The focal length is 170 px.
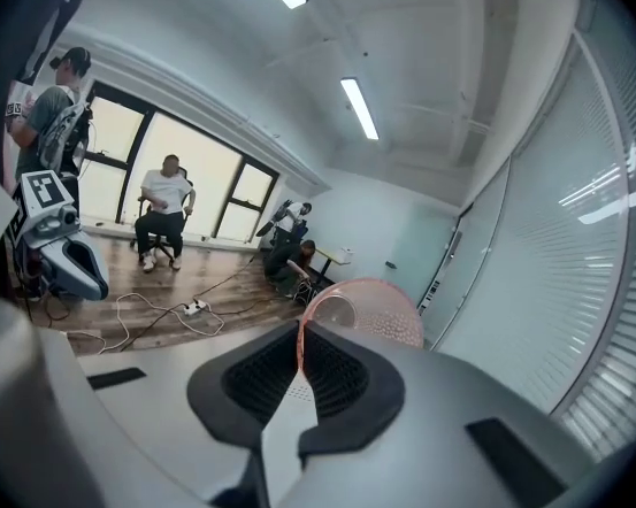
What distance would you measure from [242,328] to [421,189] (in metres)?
3.708

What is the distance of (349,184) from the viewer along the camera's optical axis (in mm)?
3729

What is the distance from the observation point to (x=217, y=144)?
2.250 meters

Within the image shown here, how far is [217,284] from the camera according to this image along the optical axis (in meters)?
2.030

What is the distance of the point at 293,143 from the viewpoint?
2.948 meters

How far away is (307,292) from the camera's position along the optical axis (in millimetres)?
2731

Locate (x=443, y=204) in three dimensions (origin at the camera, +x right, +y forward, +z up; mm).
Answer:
(2368, 2815, 891)

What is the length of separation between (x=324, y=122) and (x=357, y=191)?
1.708 meters

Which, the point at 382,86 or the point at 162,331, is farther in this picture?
the point at 382,86

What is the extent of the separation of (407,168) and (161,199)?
4179mm

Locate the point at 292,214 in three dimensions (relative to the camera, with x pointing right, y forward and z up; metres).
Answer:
(-0.420, 2.814, 0.662)

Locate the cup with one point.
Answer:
[375,310]

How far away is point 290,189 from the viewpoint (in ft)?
12.103

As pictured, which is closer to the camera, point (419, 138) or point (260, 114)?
point (260, 114)

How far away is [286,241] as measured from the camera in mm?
2969

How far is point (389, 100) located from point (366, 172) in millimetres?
1605

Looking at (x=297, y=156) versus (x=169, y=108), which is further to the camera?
(x=297, y=156)

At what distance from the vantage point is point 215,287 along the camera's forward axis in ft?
6.359
